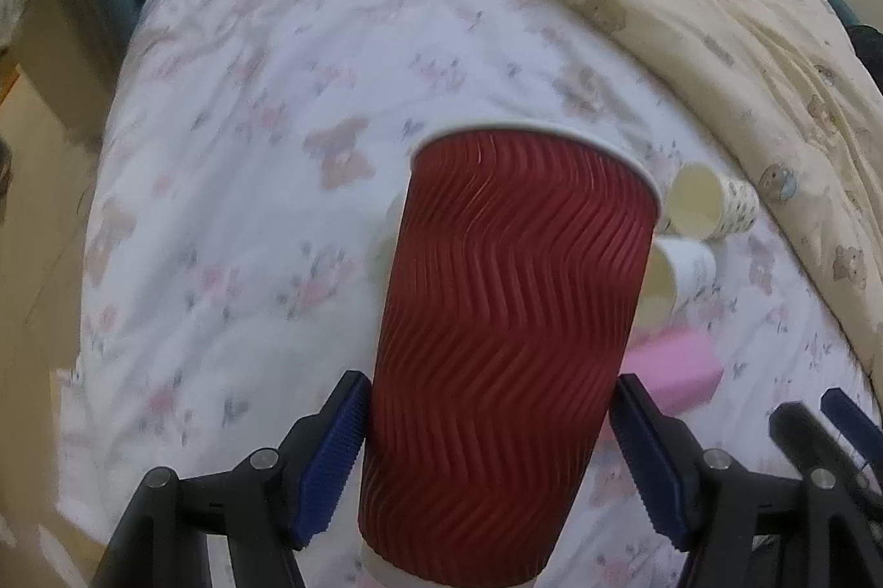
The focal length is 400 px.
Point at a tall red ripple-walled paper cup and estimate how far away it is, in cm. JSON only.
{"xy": [507, 352], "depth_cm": 8.8}
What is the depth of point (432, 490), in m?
0.09
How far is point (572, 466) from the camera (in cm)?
9.7
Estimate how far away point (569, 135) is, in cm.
9.1
